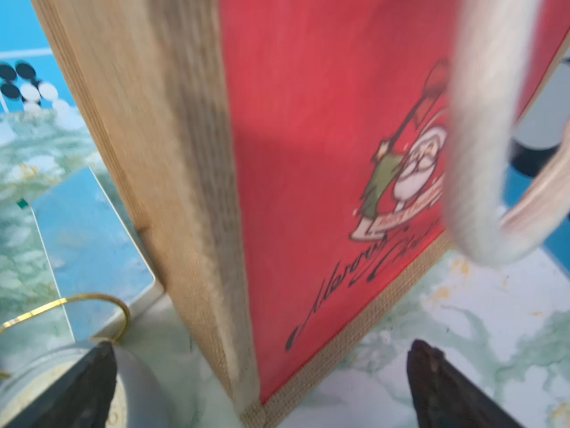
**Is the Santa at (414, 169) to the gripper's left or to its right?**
From what I can see, right.

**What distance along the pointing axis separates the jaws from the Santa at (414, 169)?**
It's 63 mm.

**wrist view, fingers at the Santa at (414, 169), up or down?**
Move up in the image.

